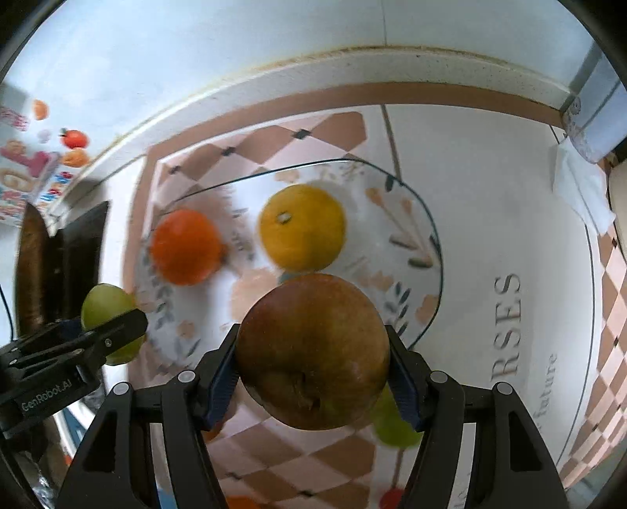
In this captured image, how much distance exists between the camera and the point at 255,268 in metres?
0.195

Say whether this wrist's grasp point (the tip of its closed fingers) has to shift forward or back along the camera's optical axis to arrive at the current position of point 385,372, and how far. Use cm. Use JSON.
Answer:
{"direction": "back", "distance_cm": 4.7}

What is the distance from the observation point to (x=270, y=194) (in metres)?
0.190

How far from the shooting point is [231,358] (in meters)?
0.088

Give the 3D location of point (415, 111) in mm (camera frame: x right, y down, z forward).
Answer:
(103, -154, 186)

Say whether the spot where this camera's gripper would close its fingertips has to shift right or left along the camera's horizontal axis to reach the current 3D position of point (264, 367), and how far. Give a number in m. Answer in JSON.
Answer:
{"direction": "left", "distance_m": 0.018}

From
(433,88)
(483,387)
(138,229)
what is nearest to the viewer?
(483,387)

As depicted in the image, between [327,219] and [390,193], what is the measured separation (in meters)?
0.057

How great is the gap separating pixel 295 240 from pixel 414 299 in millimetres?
88

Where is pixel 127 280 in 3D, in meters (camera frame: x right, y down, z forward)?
(-0.242, 0.019, 0.249)

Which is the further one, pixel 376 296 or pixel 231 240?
pixel 231 240

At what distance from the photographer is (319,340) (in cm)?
7.4

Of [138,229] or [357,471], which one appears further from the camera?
[138,229]

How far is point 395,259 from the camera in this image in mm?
165

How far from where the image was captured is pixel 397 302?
159 millimetres

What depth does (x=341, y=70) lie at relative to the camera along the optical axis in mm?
184

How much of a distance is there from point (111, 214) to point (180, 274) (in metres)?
0.270

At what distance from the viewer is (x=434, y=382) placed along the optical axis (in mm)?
66

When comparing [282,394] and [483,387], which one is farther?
[483,387]

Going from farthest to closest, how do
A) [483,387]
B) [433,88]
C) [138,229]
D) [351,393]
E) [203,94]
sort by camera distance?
[138,229], [203,94], [433,88], [483,387], [351,393]

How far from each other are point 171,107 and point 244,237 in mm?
213

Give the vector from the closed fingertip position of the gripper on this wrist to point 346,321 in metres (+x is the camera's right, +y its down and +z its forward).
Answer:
(0.010, -0.019, -0.053)

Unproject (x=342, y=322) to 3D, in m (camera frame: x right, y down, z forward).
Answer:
(0.010, 0.018, 0.076)

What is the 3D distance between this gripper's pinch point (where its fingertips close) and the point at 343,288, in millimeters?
53

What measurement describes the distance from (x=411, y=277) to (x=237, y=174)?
188 mm

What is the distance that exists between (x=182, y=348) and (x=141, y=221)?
0.594 feet

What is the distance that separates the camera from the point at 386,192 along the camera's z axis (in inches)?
6.36
